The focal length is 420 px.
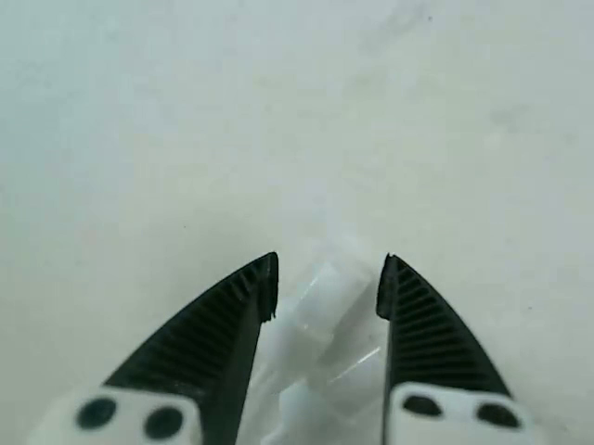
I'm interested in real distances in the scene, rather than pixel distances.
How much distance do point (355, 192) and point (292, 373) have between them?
0.08 meters

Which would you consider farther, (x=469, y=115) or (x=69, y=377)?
(x=69, y=377)

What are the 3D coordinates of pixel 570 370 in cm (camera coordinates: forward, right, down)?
(13.6, 9.0, 4.9)

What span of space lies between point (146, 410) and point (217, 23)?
0.15m

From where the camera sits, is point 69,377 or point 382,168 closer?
point 382,168

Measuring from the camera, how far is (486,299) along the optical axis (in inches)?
5.66

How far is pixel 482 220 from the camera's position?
0.14 m

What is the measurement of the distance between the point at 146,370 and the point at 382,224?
0.10 meters

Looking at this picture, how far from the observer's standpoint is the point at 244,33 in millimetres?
174

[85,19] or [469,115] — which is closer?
[469,115]

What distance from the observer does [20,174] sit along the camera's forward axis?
0.724 ft

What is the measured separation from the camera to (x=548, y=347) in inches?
5.43

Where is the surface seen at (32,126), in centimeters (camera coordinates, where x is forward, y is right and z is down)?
(21.6, -13.3, -4.7)

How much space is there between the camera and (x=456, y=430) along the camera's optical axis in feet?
0.24

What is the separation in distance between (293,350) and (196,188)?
81mm

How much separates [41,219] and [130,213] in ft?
0.19

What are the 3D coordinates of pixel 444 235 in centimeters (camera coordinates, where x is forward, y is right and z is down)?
(14.8, 5.4, 0.6)

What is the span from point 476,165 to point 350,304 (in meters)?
0.07

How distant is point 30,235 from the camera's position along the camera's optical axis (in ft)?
0.73

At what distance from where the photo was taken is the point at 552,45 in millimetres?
135

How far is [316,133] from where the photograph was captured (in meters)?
0.17
